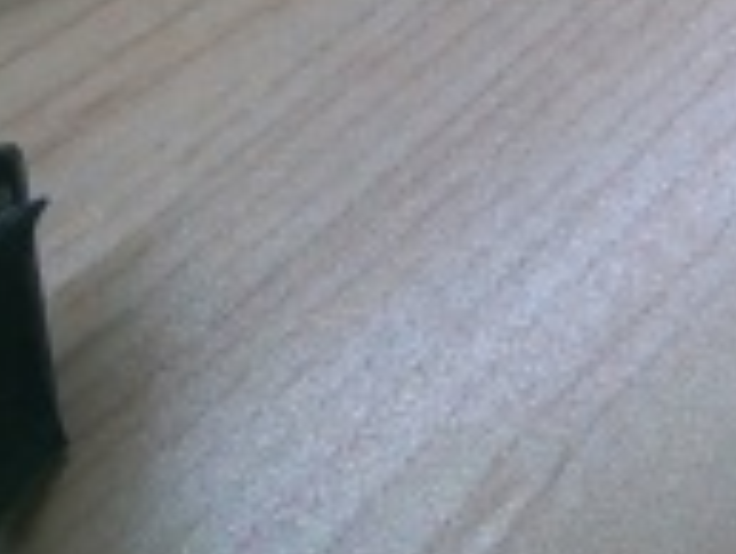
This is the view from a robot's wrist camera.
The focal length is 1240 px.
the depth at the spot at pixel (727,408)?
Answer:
The spot at pixel (727,408) is at a depth of 95 mm.
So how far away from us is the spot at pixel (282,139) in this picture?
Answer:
Along the camera's viewing axis, the spot at pixel (282,139) is 106 mm out.
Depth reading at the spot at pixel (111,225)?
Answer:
The spot at pixel (111,225) is at a depth of 106 mm.
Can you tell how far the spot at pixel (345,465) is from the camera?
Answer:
The spot at pixel (345,465) is at a depth of 97 mm.
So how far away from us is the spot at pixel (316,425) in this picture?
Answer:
In this image, the depth of the spot at pixel (316,425) is roughly 98 mm.
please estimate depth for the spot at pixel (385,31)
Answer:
Relative to the camera, the spot at pixel (385,31) sits at a depth of 109 mm.
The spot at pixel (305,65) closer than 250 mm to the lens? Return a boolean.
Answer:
true
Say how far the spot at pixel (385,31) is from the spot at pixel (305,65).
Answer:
The Euclidean distance from the spot at pixel (385,31) to the spot at pixel (305,65) measures 8 mm.
